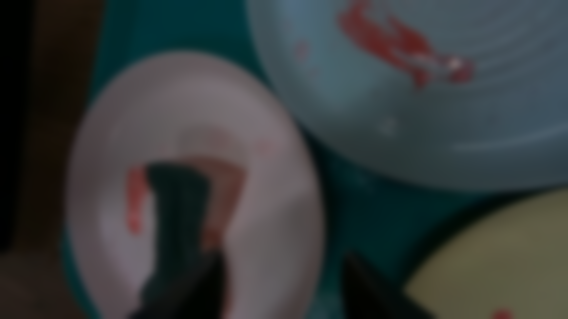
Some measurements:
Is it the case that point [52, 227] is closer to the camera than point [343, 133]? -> No
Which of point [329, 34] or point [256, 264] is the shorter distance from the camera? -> Point [329, 34]
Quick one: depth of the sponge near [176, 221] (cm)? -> ~15.1 centimetres
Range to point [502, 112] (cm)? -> ~11.9 centimetres
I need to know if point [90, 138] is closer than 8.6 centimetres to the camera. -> No
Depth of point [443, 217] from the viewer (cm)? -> ~13.5 centimetres
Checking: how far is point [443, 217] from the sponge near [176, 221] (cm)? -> ~13.3 centimetres
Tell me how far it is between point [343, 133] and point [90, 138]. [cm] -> ~17.4 centimetres
